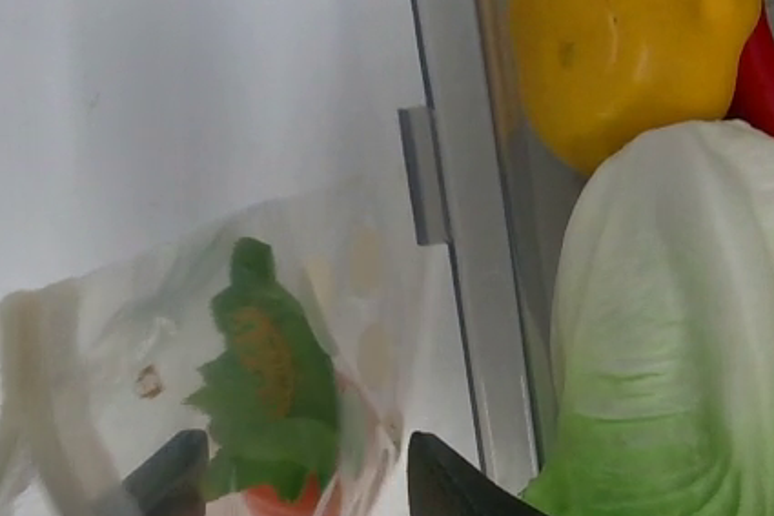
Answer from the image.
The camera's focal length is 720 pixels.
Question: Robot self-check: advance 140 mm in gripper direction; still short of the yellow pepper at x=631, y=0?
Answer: nope

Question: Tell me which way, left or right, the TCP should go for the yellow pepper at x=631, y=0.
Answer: right

